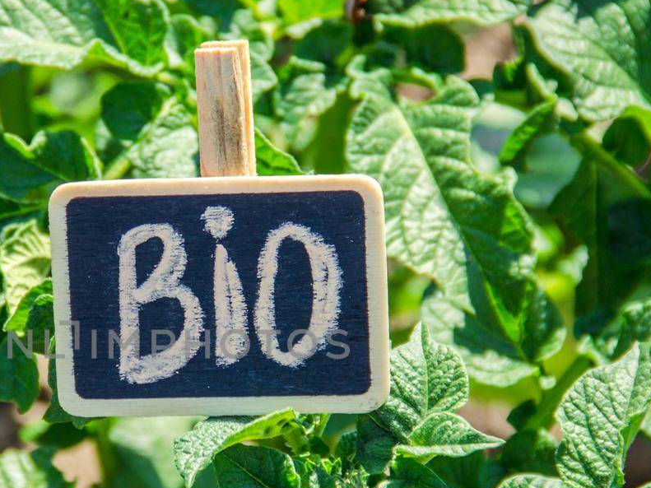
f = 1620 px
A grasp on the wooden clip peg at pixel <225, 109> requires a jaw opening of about 12 millimetres.
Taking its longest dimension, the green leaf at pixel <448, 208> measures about 76 millimetres.
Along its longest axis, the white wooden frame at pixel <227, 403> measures 74 millimetres.
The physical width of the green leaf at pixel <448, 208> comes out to 35 millimetres.
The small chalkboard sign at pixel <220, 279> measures 74 millimetres across.
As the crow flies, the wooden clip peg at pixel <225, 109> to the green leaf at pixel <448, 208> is 76 millimetres.
